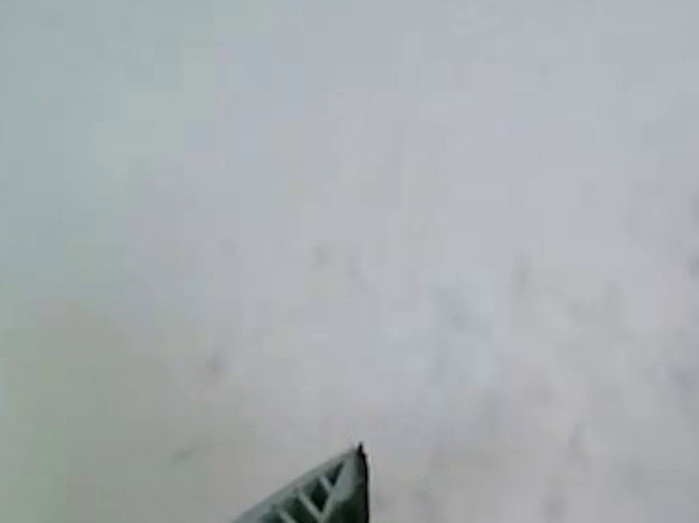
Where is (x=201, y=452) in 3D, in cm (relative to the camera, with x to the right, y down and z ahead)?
(-3.4, 4.4, 19.1)

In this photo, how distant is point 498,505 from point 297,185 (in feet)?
0.31

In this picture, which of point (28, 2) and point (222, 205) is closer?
point (222, 205)

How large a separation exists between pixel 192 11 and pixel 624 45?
4.73 inches

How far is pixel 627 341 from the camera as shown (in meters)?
0.19

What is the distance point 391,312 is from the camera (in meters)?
0.20

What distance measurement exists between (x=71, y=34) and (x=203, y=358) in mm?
110

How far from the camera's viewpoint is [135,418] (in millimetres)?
197

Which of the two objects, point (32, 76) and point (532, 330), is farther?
point (32, 76)

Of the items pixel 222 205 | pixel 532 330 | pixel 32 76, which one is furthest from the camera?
pixel 32 76

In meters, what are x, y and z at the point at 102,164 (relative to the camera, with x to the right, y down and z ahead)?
(-0.065, -0.025, 0.230)

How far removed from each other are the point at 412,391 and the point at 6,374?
0.10 meters

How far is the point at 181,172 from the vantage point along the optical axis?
0.23 m

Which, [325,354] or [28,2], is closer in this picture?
[325,354]

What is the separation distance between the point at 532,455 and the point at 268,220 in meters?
0.09

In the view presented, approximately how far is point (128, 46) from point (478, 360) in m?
0.14

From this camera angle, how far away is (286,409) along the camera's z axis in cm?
19.3

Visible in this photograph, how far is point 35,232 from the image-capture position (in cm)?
22.4

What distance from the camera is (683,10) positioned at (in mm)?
222

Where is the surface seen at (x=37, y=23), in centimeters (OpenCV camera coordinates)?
(-8.9, -6.8, 25.4)

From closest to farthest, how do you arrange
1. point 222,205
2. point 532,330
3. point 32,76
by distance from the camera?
point 532,330, point 222,205, point 32,76

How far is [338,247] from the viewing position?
0.21m

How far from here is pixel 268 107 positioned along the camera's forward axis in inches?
9.04
